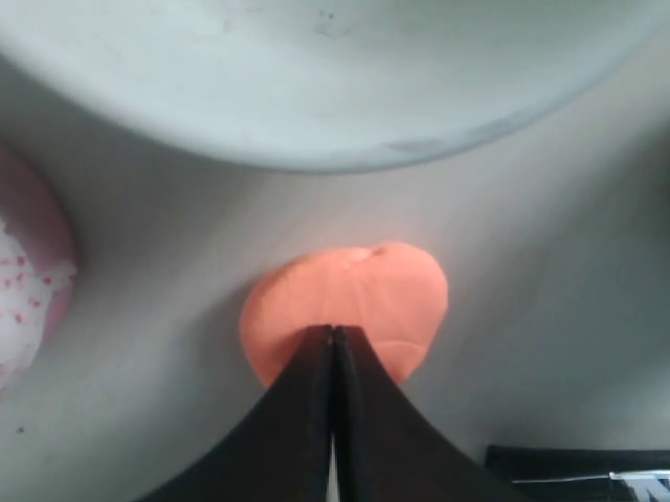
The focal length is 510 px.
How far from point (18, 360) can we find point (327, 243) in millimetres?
71

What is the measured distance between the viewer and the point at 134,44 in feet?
0.25

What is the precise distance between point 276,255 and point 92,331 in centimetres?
5.0

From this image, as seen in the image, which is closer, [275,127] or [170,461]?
[275,127]

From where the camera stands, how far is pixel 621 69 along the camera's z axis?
12.9cm

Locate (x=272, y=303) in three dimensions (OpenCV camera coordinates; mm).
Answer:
(-14, 18, 121)

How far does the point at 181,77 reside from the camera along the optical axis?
2.97 inches

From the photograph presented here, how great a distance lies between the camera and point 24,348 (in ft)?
0.33

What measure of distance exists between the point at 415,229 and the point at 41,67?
0.09 metres

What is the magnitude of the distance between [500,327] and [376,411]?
0.08 m

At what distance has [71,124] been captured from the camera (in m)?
0.12

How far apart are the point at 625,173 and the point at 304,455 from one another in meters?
0.12

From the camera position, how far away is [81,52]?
0.07m

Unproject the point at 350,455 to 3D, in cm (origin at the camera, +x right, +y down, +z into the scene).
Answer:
(0.2, 3.2, 7.3)

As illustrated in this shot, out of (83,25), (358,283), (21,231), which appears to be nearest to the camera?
(83,25)

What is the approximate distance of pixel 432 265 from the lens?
0.13 metres

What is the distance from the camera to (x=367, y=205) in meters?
0.13

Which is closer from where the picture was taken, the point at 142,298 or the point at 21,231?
the point at 21,231

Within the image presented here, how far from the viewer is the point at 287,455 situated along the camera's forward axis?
0.222ft

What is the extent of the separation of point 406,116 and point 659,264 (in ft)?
0.36

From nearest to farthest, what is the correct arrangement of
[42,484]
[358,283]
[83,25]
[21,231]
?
[83,25] < [21,231] < [358,283] < [42,484]

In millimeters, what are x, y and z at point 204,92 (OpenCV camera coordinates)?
(-19, -20, 75)

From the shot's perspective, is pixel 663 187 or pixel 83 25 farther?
pixel 663 187
